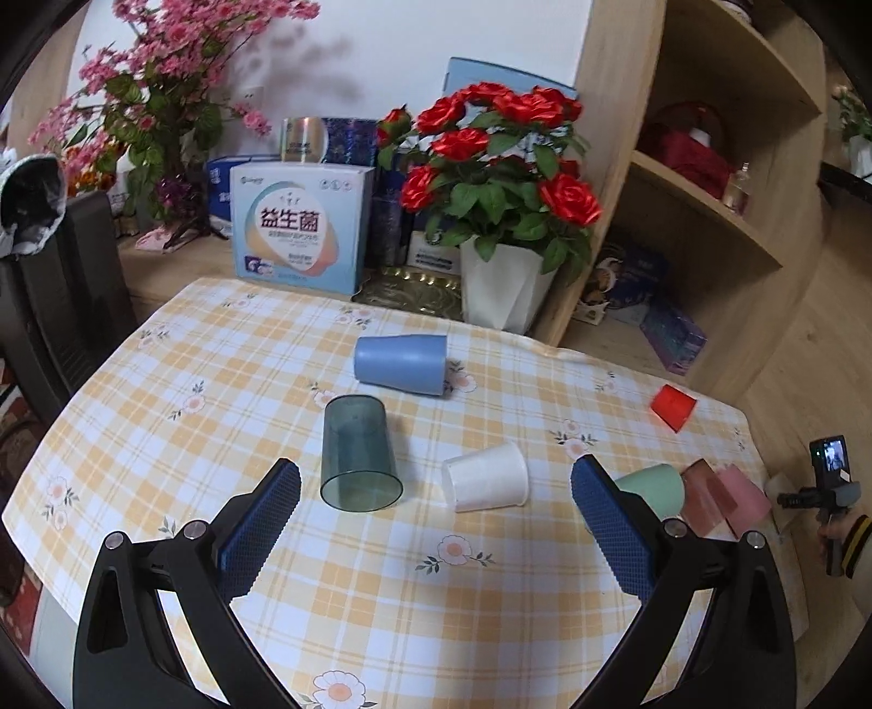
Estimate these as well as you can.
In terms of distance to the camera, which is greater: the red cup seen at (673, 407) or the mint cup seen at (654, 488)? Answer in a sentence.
Of the pair the red cup seen at (673, 407) and the mint cup seen at (654, 488), the one farther out is the red cup.
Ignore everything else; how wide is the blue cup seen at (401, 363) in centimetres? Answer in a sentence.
To fit around the blue cup seen at (401, 363), the fingers should spread 6.5 centimeters.
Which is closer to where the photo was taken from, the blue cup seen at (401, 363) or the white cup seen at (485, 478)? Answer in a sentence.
Between the blue cup seen at (401, 363) and the white cup seen at (485, 478), the lens is nearest to the white cup.
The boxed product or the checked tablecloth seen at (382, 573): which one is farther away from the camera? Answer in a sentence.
Between the checked tablecloth and the boxed product, the one that lies farther from the camera is the boxed product.
